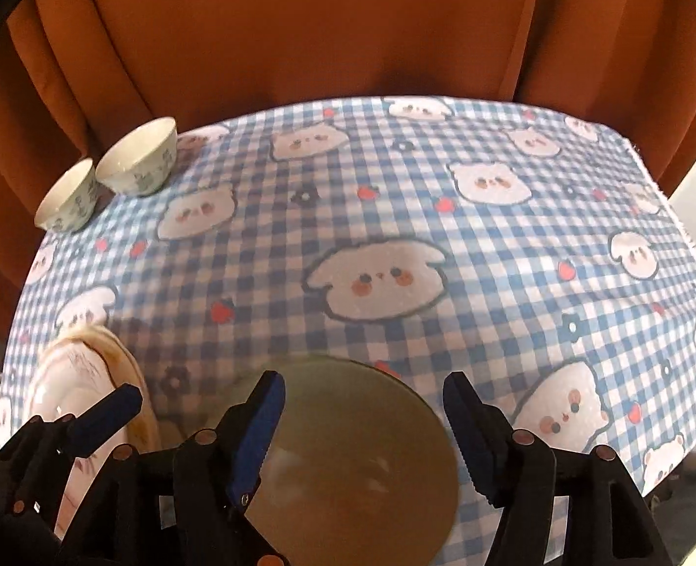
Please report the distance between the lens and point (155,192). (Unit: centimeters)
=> 33.6cm
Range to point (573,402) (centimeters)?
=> 18.2cm
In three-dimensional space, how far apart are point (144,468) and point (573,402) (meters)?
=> 0.276m
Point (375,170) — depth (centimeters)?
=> 32.4cm
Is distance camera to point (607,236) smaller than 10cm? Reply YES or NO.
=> NO
